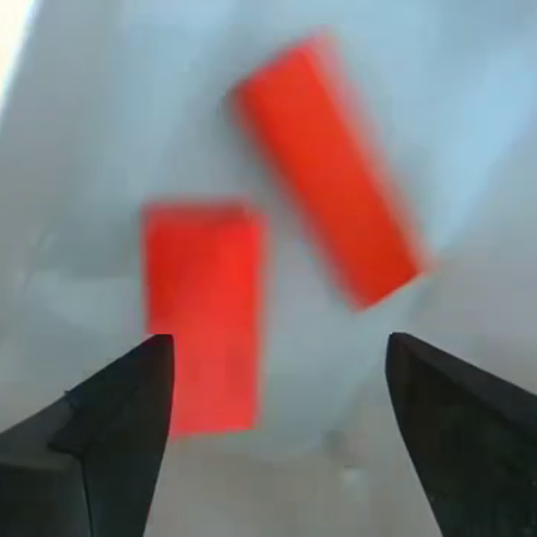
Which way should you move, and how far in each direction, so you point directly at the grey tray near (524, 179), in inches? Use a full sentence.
You point straight at the grey tray near (524, 179) after moving 3.6 inches right and 1.2 inches up.
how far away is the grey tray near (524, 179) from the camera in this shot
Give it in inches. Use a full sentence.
Measured from the camera, the grey tray near (524, 179) is 6.5 inches away.
